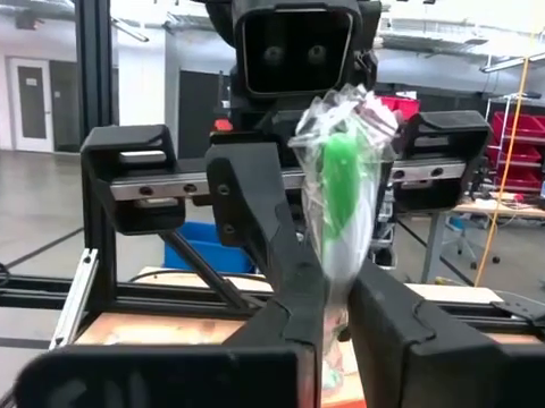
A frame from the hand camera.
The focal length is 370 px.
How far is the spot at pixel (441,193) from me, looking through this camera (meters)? 0.191 m
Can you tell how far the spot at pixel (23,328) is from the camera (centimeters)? 201.5 cm
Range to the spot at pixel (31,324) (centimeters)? 204.1 cm
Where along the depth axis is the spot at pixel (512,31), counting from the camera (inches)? 163.8 in
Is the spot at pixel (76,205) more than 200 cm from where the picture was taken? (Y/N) Y
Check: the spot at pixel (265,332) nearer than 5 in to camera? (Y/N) Y
